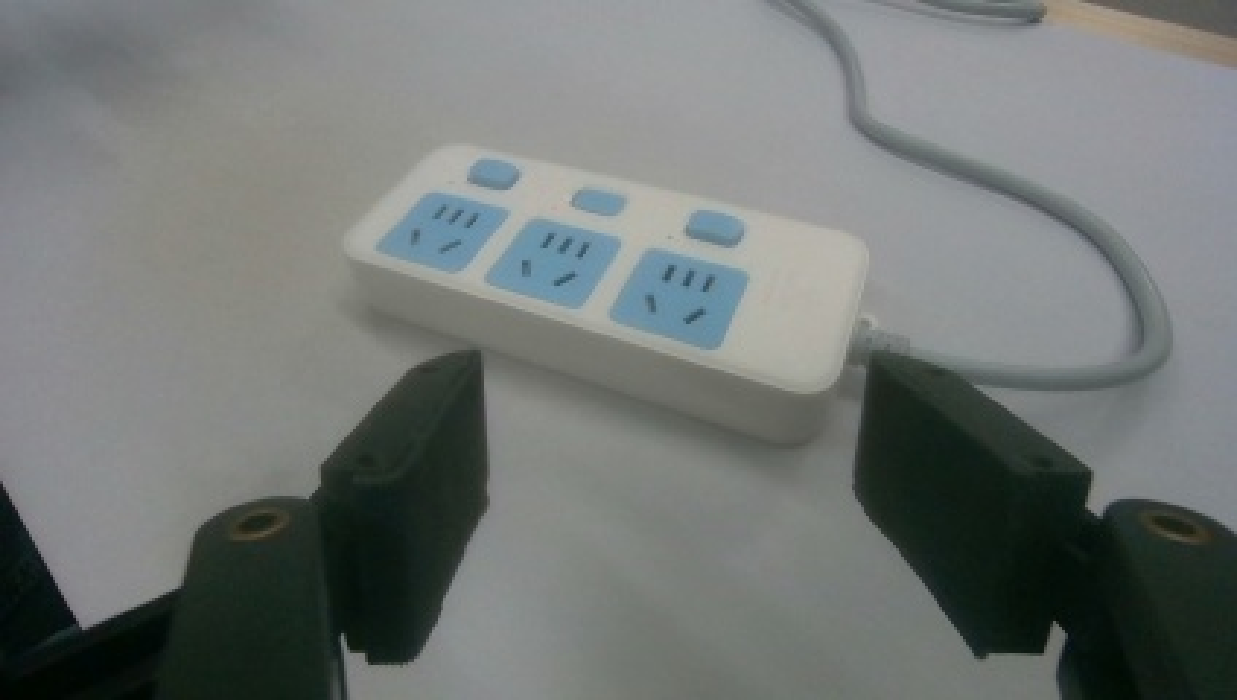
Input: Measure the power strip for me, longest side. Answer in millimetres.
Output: approximately 165 mm
